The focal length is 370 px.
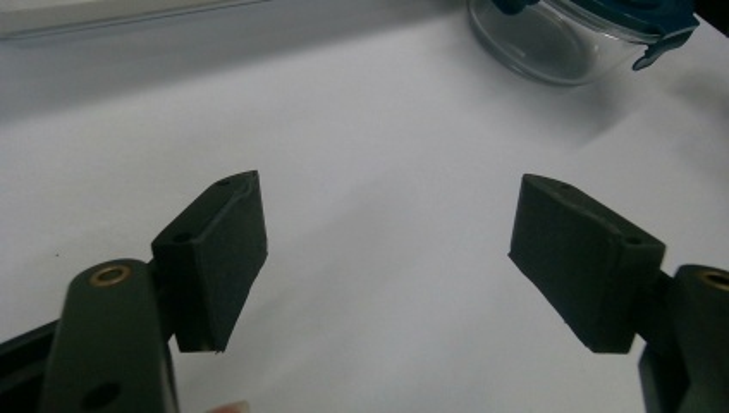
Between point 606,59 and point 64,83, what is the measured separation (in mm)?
384

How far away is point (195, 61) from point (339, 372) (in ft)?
0.548

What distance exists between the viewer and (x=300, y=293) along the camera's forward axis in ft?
0.489

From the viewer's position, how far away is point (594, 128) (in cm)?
26.8

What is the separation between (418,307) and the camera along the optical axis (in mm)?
161

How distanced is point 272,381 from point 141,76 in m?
0.152

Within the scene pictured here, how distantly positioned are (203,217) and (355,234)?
0.316 ft

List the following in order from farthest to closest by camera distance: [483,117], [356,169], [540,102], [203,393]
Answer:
1. [540,102]
2. [483,117]
3. [356,169]
4. [203,393]

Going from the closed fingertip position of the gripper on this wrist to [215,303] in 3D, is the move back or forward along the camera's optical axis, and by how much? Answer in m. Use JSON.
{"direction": "back", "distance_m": 0.031}

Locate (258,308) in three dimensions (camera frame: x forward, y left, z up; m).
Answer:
(0.141, 0.040, -0.039)

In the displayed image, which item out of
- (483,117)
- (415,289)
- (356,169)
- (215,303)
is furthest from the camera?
(483,117)

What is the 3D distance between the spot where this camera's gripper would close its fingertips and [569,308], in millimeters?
56

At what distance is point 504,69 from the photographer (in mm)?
273

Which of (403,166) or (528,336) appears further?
(403,166)

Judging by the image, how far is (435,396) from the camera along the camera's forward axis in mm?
145

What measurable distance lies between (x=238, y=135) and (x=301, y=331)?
9.6 centimetres

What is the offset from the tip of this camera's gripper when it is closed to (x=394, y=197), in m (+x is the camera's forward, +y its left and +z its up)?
(0.079, -0.010, 0.000)

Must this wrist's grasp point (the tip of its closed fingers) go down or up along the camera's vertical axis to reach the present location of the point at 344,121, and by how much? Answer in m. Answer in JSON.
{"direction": "up", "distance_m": 0.042}

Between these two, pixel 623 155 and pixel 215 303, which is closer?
pixel 215 303

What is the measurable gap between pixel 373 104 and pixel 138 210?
13.2 cm

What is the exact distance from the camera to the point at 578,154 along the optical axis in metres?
0.247

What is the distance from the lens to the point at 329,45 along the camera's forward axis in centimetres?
22.9

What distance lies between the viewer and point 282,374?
0.436 ft

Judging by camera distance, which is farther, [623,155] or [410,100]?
[623,155]

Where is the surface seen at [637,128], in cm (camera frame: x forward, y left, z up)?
(28.4, -20.9, 6.0)

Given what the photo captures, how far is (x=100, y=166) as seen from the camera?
15.1 cm

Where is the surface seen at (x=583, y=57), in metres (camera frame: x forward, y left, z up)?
(0.310, -0.183, 0.125)
